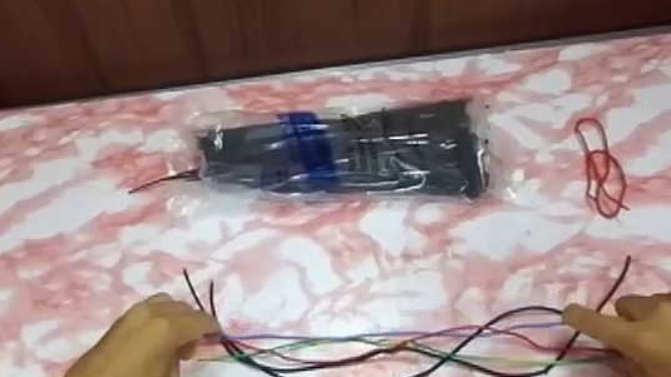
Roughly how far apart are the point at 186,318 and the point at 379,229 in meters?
0.259

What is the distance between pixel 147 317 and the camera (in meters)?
0.496

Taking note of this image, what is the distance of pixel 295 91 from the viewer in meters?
0.830

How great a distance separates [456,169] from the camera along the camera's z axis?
0.716 meters

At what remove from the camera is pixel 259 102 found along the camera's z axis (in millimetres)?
821

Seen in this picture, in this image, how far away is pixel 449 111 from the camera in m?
0.777

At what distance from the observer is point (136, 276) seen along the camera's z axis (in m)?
0.675

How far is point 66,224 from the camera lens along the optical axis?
28.32 inches

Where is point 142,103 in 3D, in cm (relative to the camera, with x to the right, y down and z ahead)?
(-24.7, -10.7, 83.1)

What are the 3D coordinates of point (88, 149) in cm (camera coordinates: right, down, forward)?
(-30.1, -4.7, 78.6)

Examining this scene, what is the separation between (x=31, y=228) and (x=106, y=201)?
0.088 meters

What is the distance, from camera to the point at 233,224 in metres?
0.712

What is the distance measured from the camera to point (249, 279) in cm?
67.2

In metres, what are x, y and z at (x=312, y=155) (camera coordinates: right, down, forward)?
(-0.026, -0.035, 0.723)
